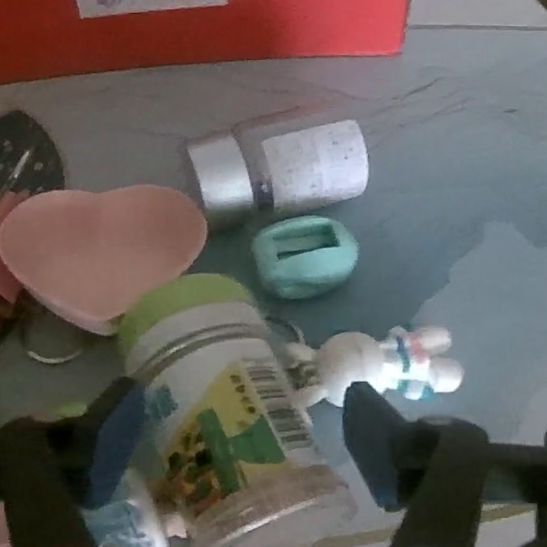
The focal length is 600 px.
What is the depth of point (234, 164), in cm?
21.2
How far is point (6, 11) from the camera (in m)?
0.283
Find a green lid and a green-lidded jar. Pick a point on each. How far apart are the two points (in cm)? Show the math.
Green lid: pixel (193, 289), depth ~ 16.7 cm
Green-lidded jar: pixel (247, 472), depth ~ 13.0 cm
Difference in the image plane ~ 4.2 cm
Depth difference = 16.7 - 13.0 = 3.7 cm
Total distance = sqrt(difference in the image plane**2 + depth difference**2) = sqrt(4.2**2 + 3.7**2) = 5.6 cm
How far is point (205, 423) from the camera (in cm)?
14.1
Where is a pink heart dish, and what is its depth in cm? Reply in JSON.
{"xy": [85, 253], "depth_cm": 20.0}
